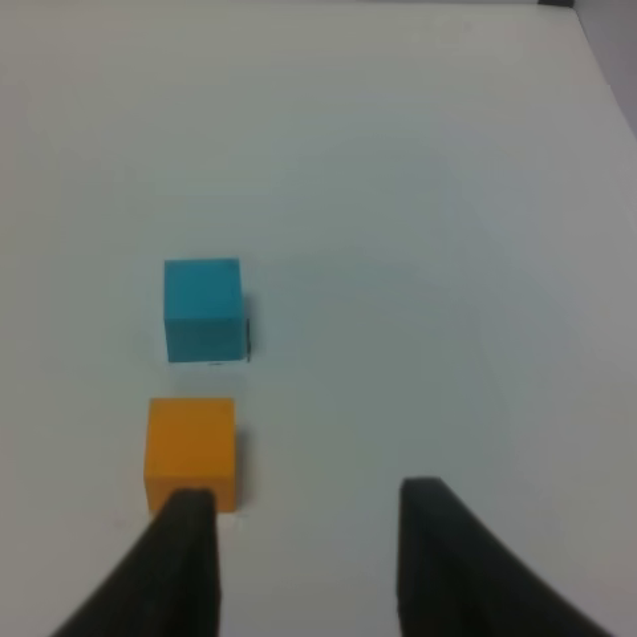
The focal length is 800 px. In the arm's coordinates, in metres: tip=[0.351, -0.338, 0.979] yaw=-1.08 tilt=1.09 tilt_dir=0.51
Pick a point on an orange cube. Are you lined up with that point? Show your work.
Orange cube: pixel (193, 453)
Spot straight below the gripper: below the image
Gap right in the image ≈ -0.043 m
Gap up in the image ≈ 0.131 m
Image right, in the arm's axes = (cos(yaw), sin(yaw)) = (cos(-1.08), sin(-1.08)) = (0.471, -0.882)
Image up, in the arm's axes = (-sin(yaw), cos(yaw)) = (0.882, 0.471)
Move = gap right × image right + gap up × image up = -0.043 × (0.471, -0.882) + 0.131 × (0.882, 0.471) = (0.095, 0.100) m
New position = tip + move = (0.351, -0.338) + (0.095, 0.100) = (0.446, -0.238) m
Length of the move = √(0.095² + 0.100²) = 0.138 m
Lined up (within 0.02 m)? 0.138 ≥ 0.02, so no
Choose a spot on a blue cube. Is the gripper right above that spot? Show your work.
Blue cube: pixel (202, 309)
Spot straight below the gripper: below the image
Gap right in the image ≈ -0.043 m
Gap up in the image ≈ 0.211 m
Image right, in the arm's axes = (cos(yaw), sin(yaw)) = (cos(-1.08), sin(-1.08)) = (0.471, -0.882)
Image up, in the arm's axes = (-sin(yaw), cos(yaw)) = (0.882, 0.471)
Move = gap right × image right + gap up × image up = -0.043 × (0.471, -0.882) + 0.211 × (0.882, 0.471) = (0.166, 0.137) m
New position = tip + move = (0.351, -0.338) + (0.166, 0.137) = (0.517, -0.201) m
Length of the move = √(0.166² + 0.137²) = 0.215 m
Lined up (within 0.02 m)? 0.215 ≥ 0.02, so no
